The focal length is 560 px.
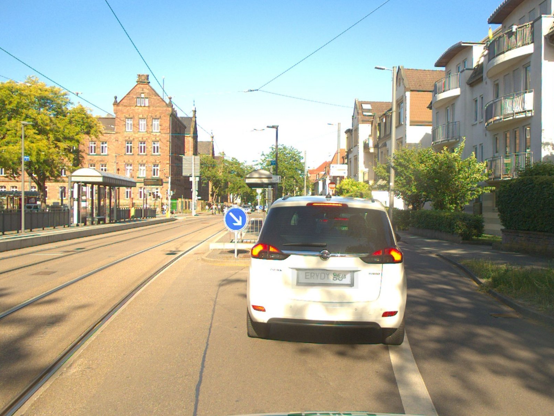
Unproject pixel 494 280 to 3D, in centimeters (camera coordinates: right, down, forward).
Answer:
(430, 138, 1090)

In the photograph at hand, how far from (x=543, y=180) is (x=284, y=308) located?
13140mm

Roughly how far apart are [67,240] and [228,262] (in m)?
12.2

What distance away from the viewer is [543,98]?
80.2ft

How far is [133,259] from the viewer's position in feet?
52.7

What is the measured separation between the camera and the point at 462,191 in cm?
2754

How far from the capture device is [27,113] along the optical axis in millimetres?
53350

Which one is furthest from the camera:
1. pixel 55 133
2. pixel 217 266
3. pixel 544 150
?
pixel 55 133

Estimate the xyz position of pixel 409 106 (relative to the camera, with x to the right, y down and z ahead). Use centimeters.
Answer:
(1186, -859, 4936)

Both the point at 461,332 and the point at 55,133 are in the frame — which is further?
the point at 55,133

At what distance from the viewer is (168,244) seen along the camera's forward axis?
21.9m

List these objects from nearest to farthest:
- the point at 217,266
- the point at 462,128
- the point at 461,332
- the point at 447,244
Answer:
the point at 461,332 < the point at 217,266 < the point at 447,244 < the point at 462,128

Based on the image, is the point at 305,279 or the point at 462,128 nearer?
the point at 305,279

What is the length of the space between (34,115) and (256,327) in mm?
53034

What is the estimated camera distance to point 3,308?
8.54 metres

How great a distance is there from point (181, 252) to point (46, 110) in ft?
137

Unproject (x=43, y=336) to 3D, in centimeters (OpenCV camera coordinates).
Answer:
(-274, 143, 672)

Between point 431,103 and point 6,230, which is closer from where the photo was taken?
point 6,230

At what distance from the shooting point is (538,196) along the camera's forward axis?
1624 centimetres

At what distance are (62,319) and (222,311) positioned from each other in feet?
7.06

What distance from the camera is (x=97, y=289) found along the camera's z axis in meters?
10.4

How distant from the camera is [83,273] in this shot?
12.9 metres

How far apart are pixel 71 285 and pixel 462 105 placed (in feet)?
95.9
